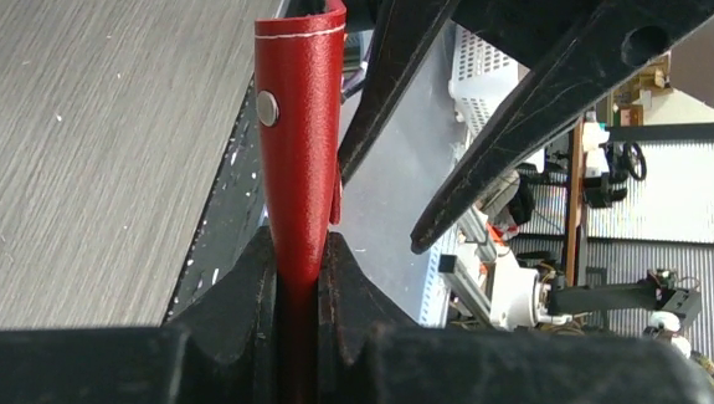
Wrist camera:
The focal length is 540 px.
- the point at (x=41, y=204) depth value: 27.1 centimeters
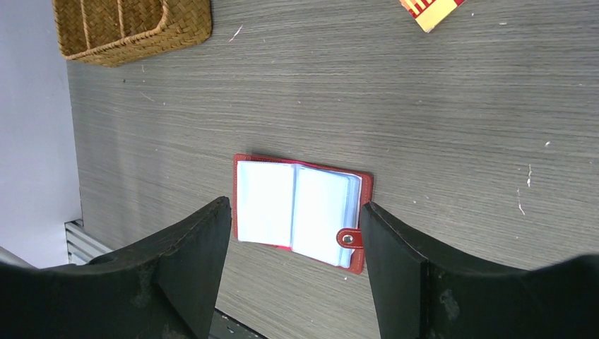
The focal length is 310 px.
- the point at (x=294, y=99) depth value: 31.7 centimeters
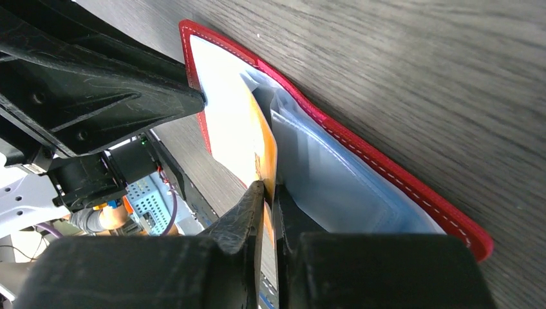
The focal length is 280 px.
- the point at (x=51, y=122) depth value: 14.5 centimeters
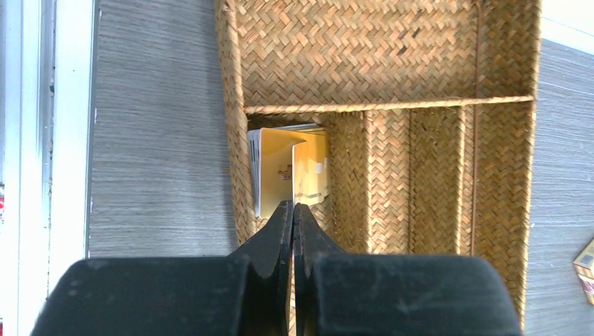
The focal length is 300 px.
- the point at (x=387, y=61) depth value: 26.5 centimeters
